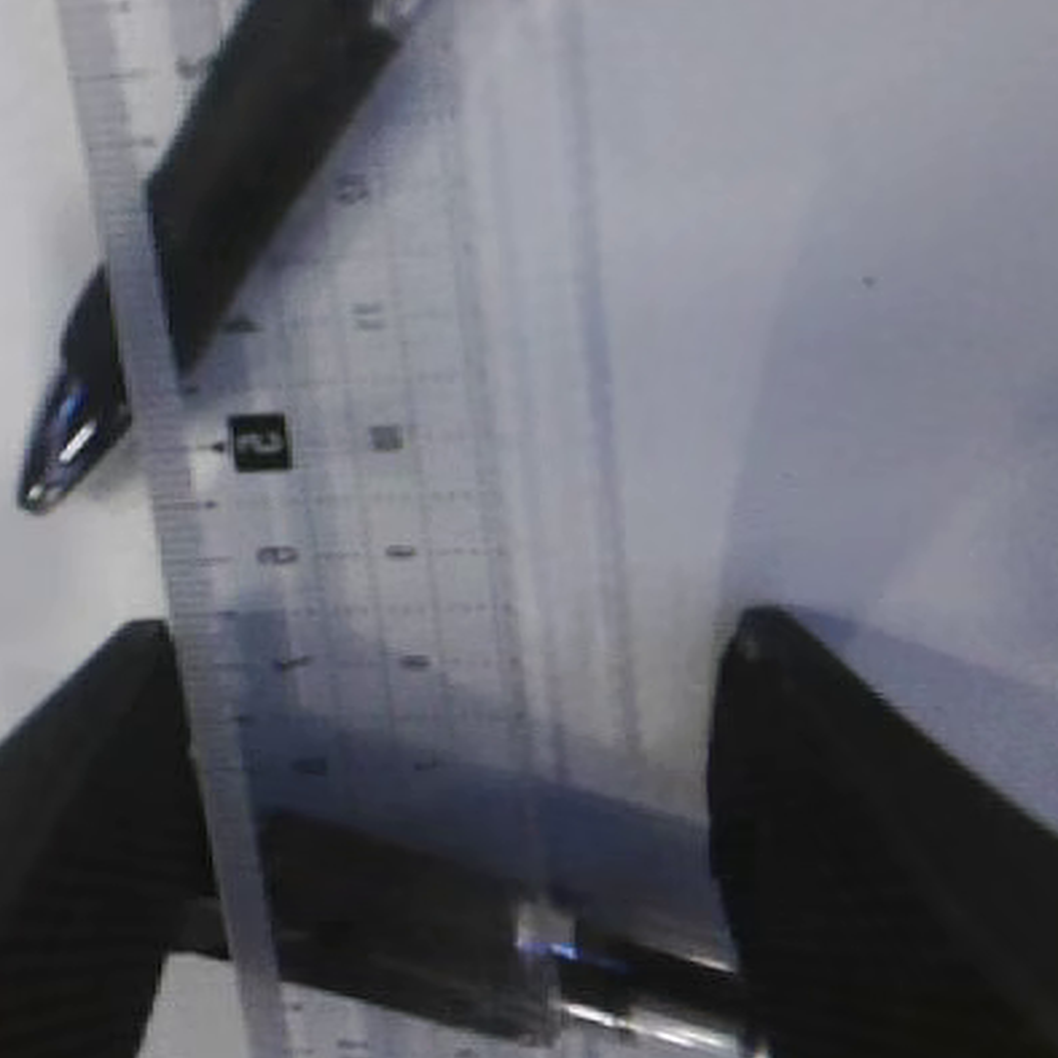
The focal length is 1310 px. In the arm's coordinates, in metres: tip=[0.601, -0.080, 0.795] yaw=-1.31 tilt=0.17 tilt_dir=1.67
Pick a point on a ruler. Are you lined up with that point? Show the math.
Ruler: at (385, 487)
Where the gripper would land: (446, 651)
Gap right in the image ≈ -0.006 m
Gap up in the image ≈ 0.018 m
Image right, in the arm's axes = (cos(yaw), sin(yaw)) = (cos(-1.31), sin(-1.31)) = (0.258, -0.966)
Image up, in the arm's axes = (-sin(yaw), cos(yaw)) = (0.966, 0.258)
Move = gap right × image right + gap up × image up = -0.006 × (0.258, -0.966) + 0.018 × (0.966, 0.258) = (0.016, 0.010) m
New position = tip + move = (0.601, -0.080) + (0.016, 0.010) = (0.617, -0.070) m
Length of the move = √(0.016² + 0.010²) = 0.019 m
Lined up (within 0.02 m)? 0.019 < 0.02, so yes
